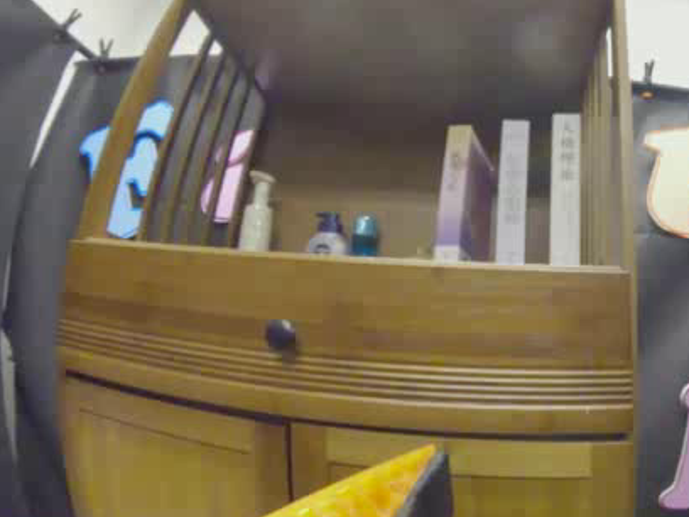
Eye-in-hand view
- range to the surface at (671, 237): 0.937 m.
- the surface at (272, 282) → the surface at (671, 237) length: 0.850 m.
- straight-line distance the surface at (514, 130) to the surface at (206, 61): 0.529 m.
